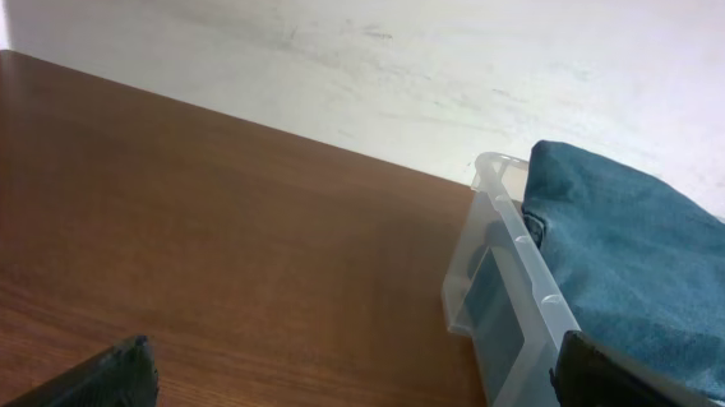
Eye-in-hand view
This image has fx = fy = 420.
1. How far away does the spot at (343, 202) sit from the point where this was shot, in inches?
Approximately 19.6 inches.
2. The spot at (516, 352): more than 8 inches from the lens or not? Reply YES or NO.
YES.
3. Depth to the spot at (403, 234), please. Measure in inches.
Approximately 18.6 inches.
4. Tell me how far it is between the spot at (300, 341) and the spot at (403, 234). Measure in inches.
Approximately 7.9 inches.
